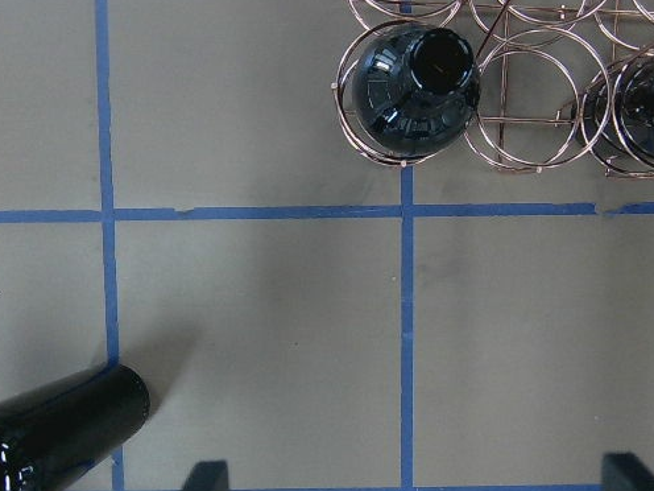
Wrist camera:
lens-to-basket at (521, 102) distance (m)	0.483
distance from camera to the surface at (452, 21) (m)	0.480
